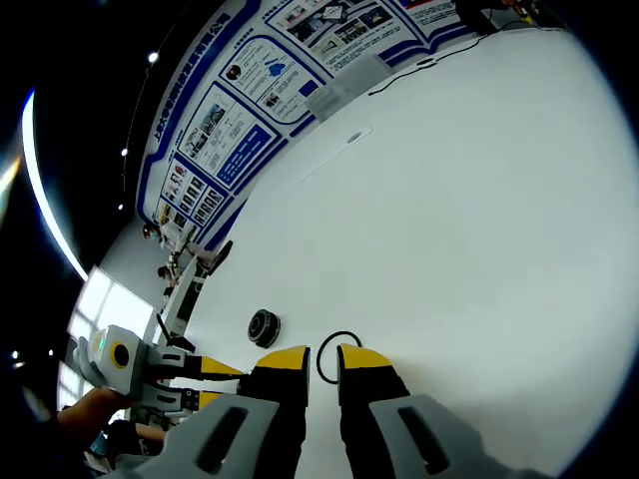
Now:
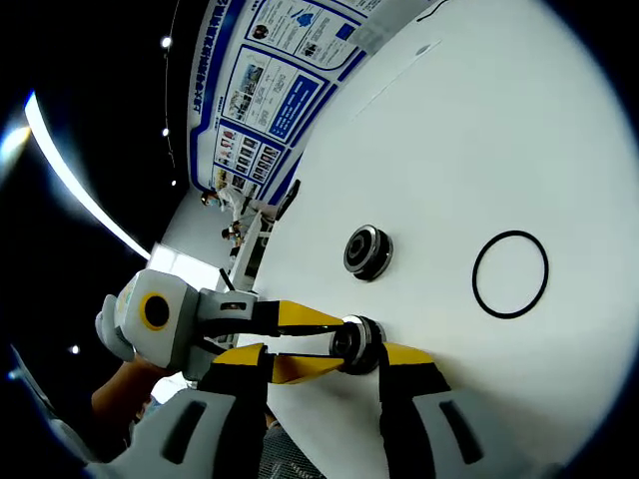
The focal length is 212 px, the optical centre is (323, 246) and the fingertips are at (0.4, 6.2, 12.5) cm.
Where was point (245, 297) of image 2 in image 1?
[179, 352]
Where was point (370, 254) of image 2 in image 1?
[262, 331]
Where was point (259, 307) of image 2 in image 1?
[188, 359]
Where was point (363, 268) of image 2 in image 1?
[258, 340]
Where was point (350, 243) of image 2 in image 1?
[252, 321]
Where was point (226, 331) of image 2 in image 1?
[165, 375]
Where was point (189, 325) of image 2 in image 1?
[141, 367]
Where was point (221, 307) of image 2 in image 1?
[163, 357]
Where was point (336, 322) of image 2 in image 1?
[238, 373]
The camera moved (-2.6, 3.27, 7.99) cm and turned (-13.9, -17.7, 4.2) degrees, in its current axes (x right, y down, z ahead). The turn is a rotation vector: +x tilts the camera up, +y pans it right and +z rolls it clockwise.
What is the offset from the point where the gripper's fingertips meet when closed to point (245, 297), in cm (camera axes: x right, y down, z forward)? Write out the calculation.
Same point in image 1: (179, 352)
Lens distortion: too large to triangulate
Estimated depth ~ 15.7 cm
Right of the camera ~ -6.2 cm
Down from the camera ~ 4.1 cm
From the fingertips = (right, down, depth) - fingertips = (-6.2, 4.1, 15.7) - (0.4, 6.2, 12.5) = (-6.6, -2.1, 3.2) cm
Is that point where the fingertips would close? no
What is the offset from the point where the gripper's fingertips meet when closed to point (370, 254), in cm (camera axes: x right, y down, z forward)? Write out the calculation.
Same point in image 1: (262, 331)
Lens distortion: too large to triangulate
Estimated depth ~ 15.0 cm
Right of the camera = (x - centre x) * depth / focal length = (370 - 323) * 15.0 / 212 = 3.3 cm
Down from the camera = (y - centre y) * depth / focal length = (254 - 246) * 15.0 / 212 = 0.6 cm
From the fingertips = (right, down, depth) - fingertips = (3.3, 0.6, 15.0) - (0.4, 6.2, 12.5) = (2.9, -5.6, 2.5) cm
Is that point where the fingertips would close? no
